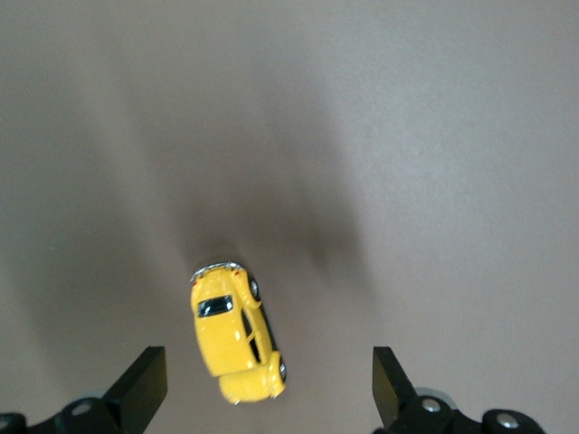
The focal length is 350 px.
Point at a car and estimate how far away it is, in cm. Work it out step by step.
Location: (240, 353)
Opposite edges: (210, 265), (257, 401)
Size in pixels = sqrt((257 - 210)**2 + (401 - 265)**2) = 144 px
Real size ~ 10.4 cm
Distance from the camera = focal length * real size / size in pixels = 350 * 10.4 / 144 = 25.3 cm
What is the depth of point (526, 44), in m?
0.21
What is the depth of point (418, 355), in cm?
25.7
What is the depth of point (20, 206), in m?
0.27
